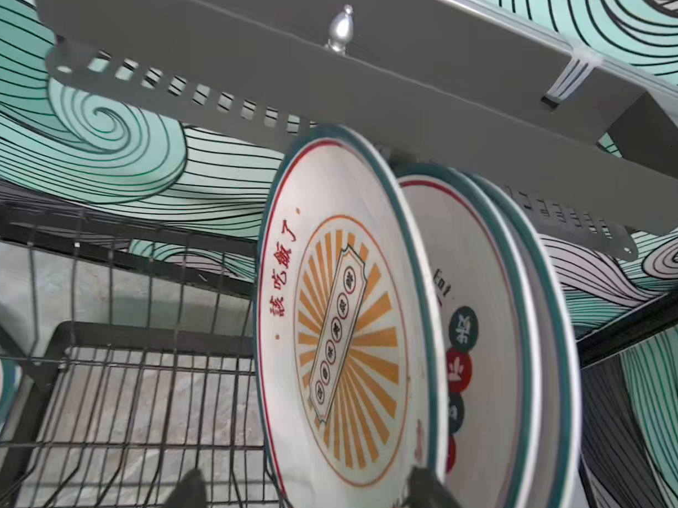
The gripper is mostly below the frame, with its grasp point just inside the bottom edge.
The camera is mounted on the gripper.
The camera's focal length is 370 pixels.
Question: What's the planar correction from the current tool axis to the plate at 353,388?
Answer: Right 2.4 centimetres and down 3.8 centimetres

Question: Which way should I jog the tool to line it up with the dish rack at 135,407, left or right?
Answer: Left

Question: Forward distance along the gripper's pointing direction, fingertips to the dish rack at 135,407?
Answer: 24.9 centimetres

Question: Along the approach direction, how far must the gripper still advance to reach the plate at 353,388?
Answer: 7.8 centimetres

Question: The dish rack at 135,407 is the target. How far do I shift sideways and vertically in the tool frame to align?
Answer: Left 18.9 centimetres and down 21.9 centimetres

